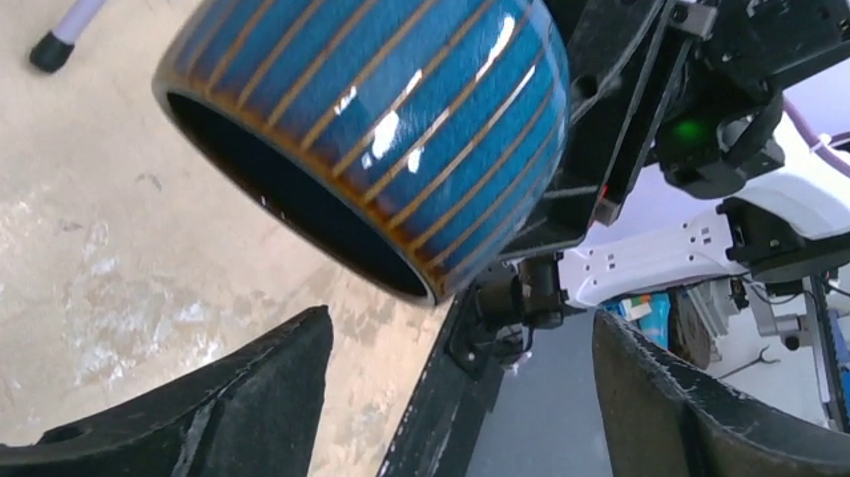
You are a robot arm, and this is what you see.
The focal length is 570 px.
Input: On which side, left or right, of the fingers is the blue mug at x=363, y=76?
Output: It's left for the blue mug at x=363, y=76.
